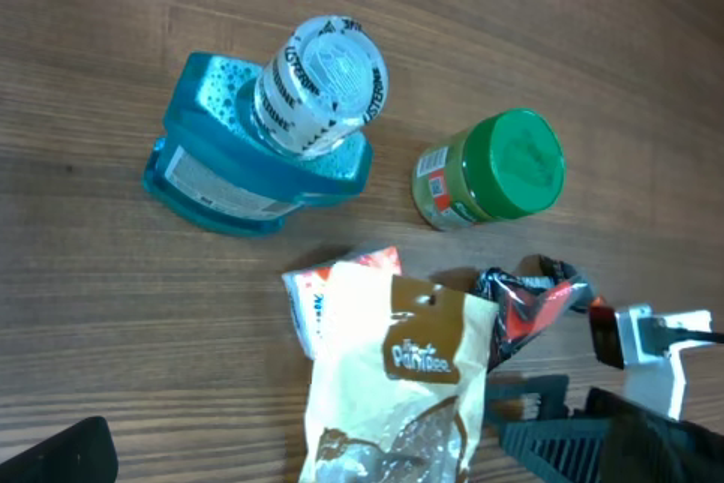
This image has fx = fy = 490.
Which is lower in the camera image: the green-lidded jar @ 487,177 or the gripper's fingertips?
The gripper's fingertips
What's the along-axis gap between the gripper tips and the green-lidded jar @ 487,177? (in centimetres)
21.2 centimetres
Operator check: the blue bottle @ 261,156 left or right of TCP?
Left
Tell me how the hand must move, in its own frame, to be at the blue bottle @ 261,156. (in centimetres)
Left 3.2 centimetres, up 3.5 centimetres, forward 9.0 centimetres
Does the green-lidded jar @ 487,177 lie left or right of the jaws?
Right
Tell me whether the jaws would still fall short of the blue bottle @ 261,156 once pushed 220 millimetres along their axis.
No
